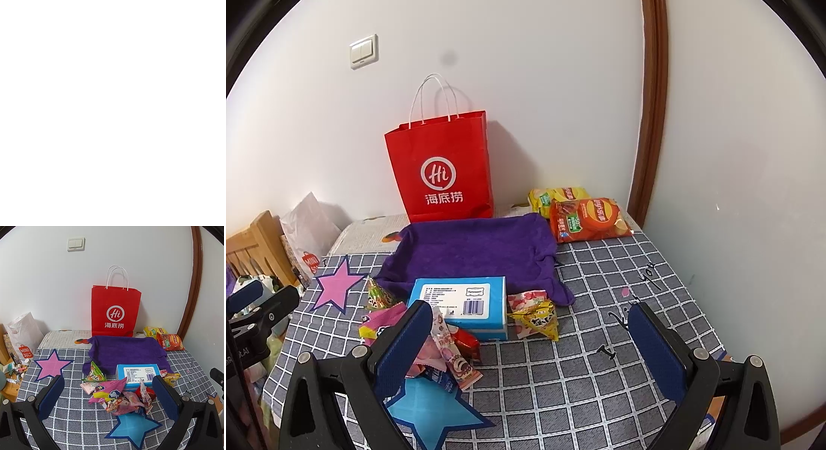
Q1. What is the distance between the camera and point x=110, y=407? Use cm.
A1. 22.8 centimetres

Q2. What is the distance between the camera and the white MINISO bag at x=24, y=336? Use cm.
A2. 42.2 centimetres

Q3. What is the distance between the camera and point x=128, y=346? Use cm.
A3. 53.3 centimetres

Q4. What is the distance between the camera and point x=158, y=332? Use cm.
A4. 61.5 centimetres

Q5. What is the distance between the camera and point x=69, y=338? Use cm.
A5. 54.8 centimetres

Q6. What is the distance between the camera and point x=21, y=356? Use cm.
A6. 48.1 centimetres

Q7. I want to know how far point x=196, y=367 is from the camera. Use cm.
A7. 44.1 centimetres

